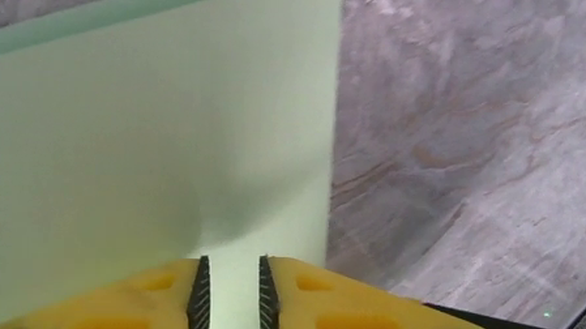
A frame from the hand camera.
[request] Need the left-right offset of the paper @ [64, 157] wrt the fingertips. In cm, please.
[reply] left: 2.5 cm
[request] Which one, up or down in the camera frame, makes the tool point straight at the paper @ [64, 157]?
[reply] up
